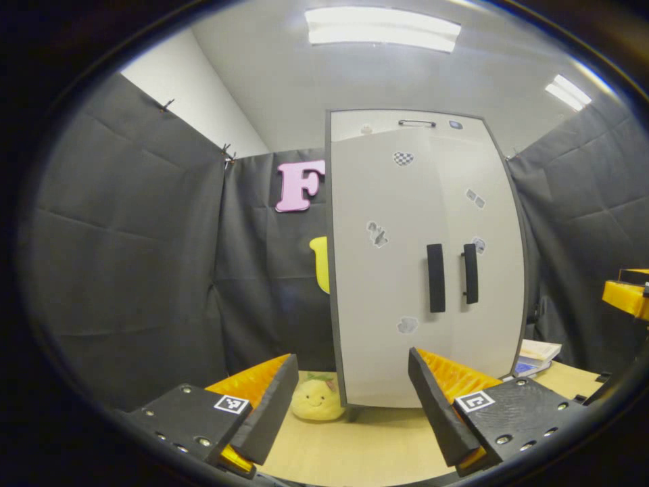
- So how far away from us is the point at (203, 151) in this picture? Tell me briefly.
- Depth: 41.7 in.
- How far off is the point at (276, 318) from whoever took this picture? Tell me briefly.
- 39.4 in or so.
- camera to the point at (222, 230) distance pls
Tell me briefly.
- Depth: 44.7 in.
